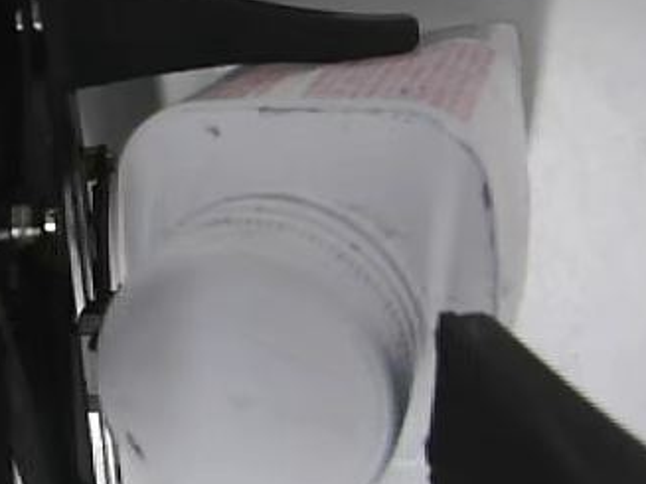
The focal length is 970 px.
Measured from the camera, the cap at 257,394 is 4.8in away.
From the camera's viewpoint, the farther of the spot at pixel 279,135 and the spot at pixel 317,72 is the spot at pixel 317,72.
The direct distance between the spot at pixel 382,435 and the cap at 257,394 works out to 0.6in.
